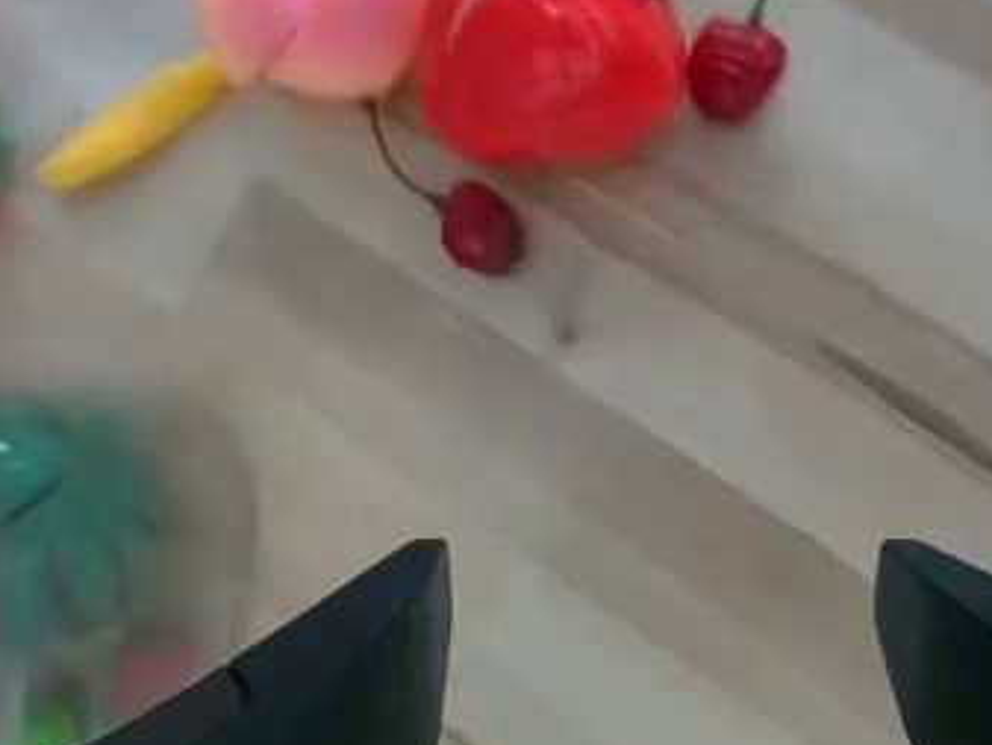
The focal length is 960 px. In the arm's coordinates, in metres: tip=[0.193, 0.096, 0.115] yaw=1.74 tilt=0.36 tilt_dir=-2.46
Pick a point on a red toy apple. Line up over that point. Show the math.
Red toy apple: at (554, 54)
Where the gripper would land: (739, 467)
Gap right in the image ≈ -0.036 m
Gap up in the image ≈ 0.087 m
Image right, in the arm's axes = (cos(yaw), sin(yaw)) = (cos(1.74), sin(1.74)) = (-0.168, 0.986)
Image up, in the arm's axes = (-sin(yaw), cos(yaw)) = (-0.986, -0.168)
Move = gap right × image right + gap up × image up = -0.036 × (-0.168, 0.986) + 0.087 × (-0.986, -0.168) = (-0.080, -0.050) m
New position = tip + move = (0.193, 0.096) + (-0.080, -0.050) = (0.113, 0.046) m
Distance to move = √((-0.080)² + (-0.050)²) = 0.094 m
Lined up before the move (within 0.02 m)? 0.094 ≥ 0.02, so no
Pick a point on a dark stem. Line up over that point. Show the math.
Dark stem: at (404, 181)
Where the gripper would land: (739, 467)
Gap right in the image ≈ -0.081 m
Gap up in the image ≈ 0.070 m
Image right, in the arm's axes = (cos(yaw), sin(yaw)) = (cos(1.74), sin(1.74)) = (-0.168, 0.986)
Image up, in the arm's axes = (-sin(yaw), cos(yaw)) = (-0.986, -0.168)
Move = gap right × image right + gap up × image up = -0.081 × (-0.168, 0.986) + 0.070 × (-0.986, -0.168) = (-0.055, -0.092) m
New position = tip + move = (0.193, 0.096) + (-0.055, -0.092) = (0.138, 0.004) m
Distance to move = √((-0.055)² + (-0.092)²) = 0.107 m
Lined up before the move (within 0.02 m)? 0.107 ≥ 0.02, so no
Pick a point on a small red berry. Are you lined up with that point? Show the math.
Small red berry: at (481, 231)
Where the gripper would land: (739, 467)
Gap right in the image ≈ -0.060 m
Gap up in the image ≈ 0.057 m
Image right, in the arm's axes = (cos(yaw), sin(yaw)) = (cos(1.74), sin(1.74)) = (-0.168, 0.986)
Image up, in the arm's axes = (-sin(yaw), cos(yaw)) = (-0.986, -0.168)
Move = gap right × image right + gap up × image up = -0.060 × (-0.168, 0.986) + 0.057 × (-0.986, -0.168) = (-0.046, -0.069) m
New position = tip + move = (0.193, 0.096) + (-0.046, -0.069) = (0.147, 0.027) m
Distance to move = √((-0.046)² + (-0.069)²) = 0.083 m
Lined up (within 0.02 m)? 0.083 ≥ 0.02, so no
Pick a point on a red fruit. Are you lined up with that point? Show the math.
Red fruit: at (737, 57)
Where the gripper would land: (739, 467)
Gap right in the image ≈ 0.000 m
Gap up in the image ≈ 0.094 m
Image right, in the arm's axes = (cos(yaw), sin(yaw)) = (cos(1.74), sin(1.74)) = (-0.168, 0.986)
Image up, in the arm's axes = (-sin(yaw), cos(yaw)) = (-0.986, -0.168)
Move = gap right × image right + gap up × image up = 0.000 × (-0.168, 0.986) + 0.094 × (-0.986, -0.168) = (-0.093, -0.016) m
New position = tip + move = (0.193, 0.096) + (-0.093, -0.016) = (0.100, 0.080) m
Distance to move = √((-0.093)² + (-0.016)²) = 0.094 m
Lined up (within 0.02 m)? 0.094 ≥ 0.02, so no
